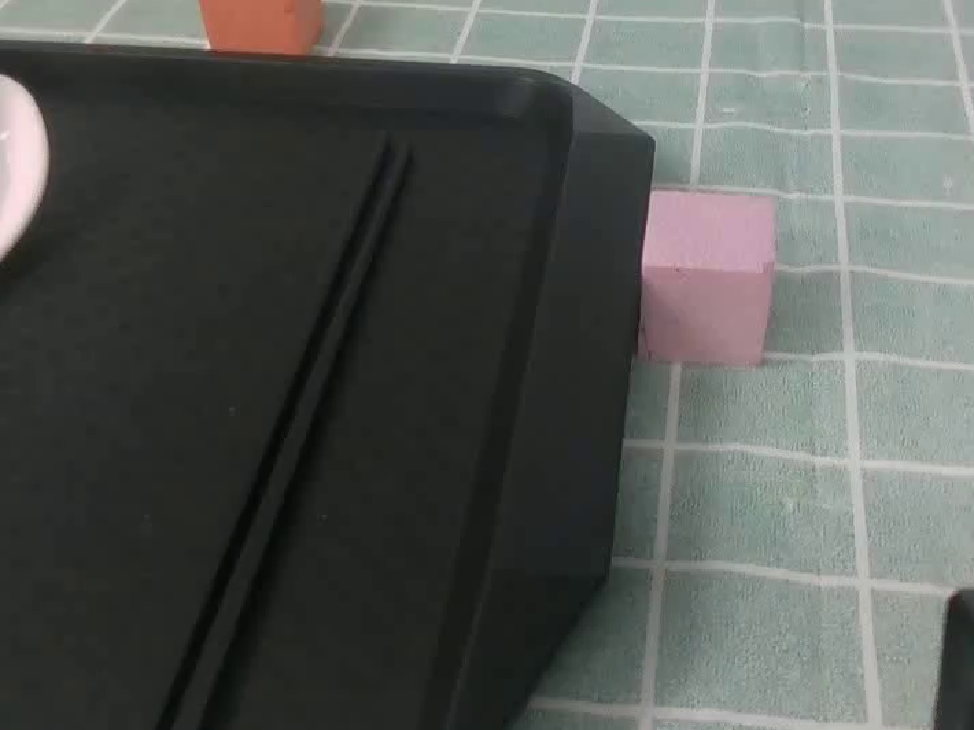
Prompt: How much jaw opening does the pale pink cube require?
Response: I'd say 1.3 in.

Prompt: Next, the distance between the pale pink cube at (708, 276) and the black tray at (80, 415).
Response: They're about 6.5 in apart.

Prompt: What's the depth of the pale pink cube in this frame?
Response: It's roughly 12.3 in from the lens.

